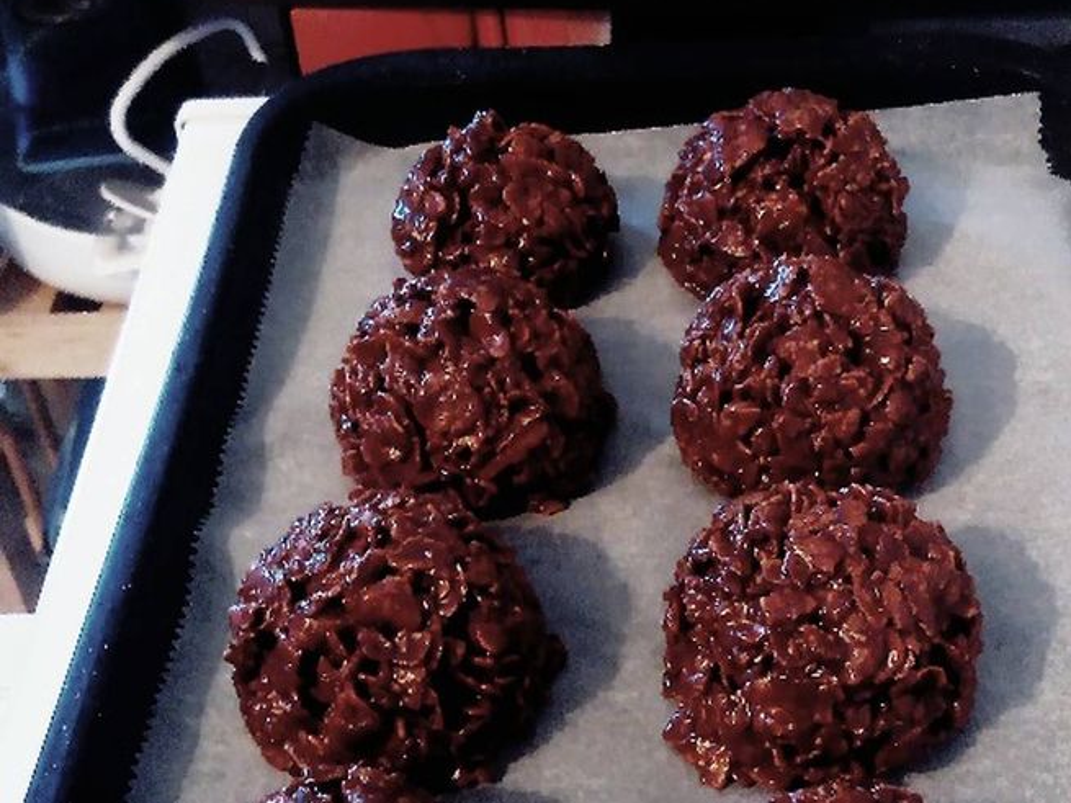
So how far away from us is the chocolate cornflake cookie near (389, 646) in this picture?
Answer: 57.3 centimetres
In three-dimensional space, how far apart are the surface at (769, 177) and the chocolate cornflake cookie near (389, 646)?
Answer: 19.4 centimetres
Guess how far the surface at (829, 195) is from the lens.
Answer: 67.9 centimetres
What's the depth of the surface at (231, 378) in this frame?
Answer: 66.1 centimetres
